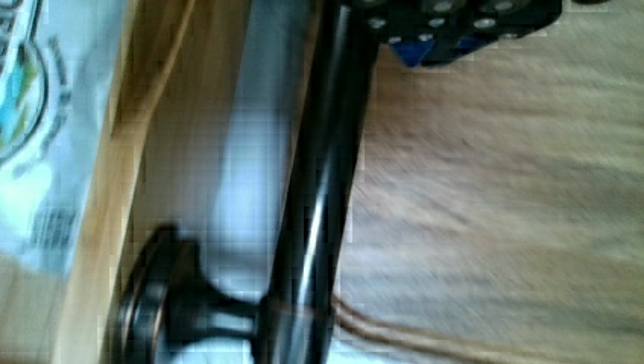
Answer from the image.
Tell me the distance from the viewpoint to the surface at (460, 69). Close to 9 inches.
Please verify whether the lens is less than 4.4 inches from the surface at (546, 32). Yes or no? No.
Camera-to-surface at (538, 255) range? It's roughly 9 inches from the lens.
Please report the distance between the lens and the surface at (386, 197). 9 inches.
How far away from the viewer does the surface at (231, 240) sit? 9 inches or so.
How far from the camera would you say the surface at (488, 163) is? It's roughly 9 inches from the lens.
